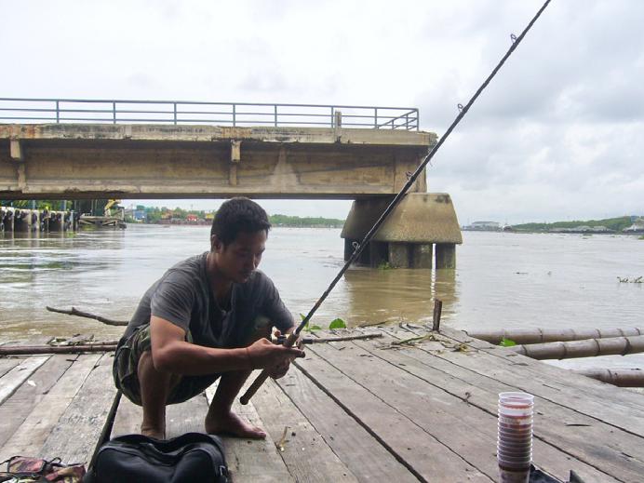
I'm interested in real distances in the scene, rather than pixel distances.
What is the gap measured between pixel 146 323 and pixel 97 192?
14785 millimetres

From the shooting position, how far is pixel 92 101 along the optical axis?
53.4 ft

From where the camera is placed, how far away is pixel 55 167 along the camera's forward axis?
16094 mm

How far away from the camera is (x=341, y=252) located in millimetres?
29672

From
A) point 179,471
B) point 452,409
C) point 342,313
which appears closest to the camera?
point 179,471

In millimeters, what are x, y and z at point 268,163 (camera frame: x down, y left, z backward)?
(-2212, 1514, -17375)

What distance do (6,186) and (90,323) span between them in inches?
365

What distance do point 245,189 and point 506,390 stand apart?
14.2m

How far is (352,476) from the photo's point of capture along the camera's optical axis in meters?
2.22

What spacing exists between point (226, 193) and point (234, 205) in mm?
15127

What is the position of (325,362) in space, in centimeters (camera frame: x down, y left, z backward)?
(81, -2, -413)

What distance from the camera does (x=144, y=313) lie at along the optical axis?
2.46 m

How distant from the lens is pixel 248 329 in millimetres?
2582

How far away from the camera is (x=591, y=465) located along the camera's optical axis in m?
2.29

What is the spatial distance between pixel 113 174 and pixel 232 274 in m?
15.1

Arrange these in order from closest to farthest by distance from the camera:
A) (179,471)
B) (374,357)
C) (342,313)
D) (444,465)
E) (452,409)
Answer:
(179,471) → (444,465) → (452,409) → (374,357) → (342,313)

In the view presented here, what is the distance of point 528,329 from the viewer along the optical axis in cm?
590

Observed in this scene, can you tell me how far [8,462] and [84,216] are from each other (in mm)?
74882

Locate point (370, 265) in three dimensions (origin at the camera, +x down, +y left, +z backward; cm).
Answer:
(81, -163, -2052)

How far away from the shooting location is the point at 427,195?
61.0 ft

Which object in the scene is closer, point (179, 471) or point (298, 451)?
point (179, 471)

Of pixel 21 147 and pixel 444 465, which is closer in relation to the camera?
pixel 444 465

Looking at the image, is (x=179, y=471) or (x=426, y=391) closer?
(x=179, y=471)
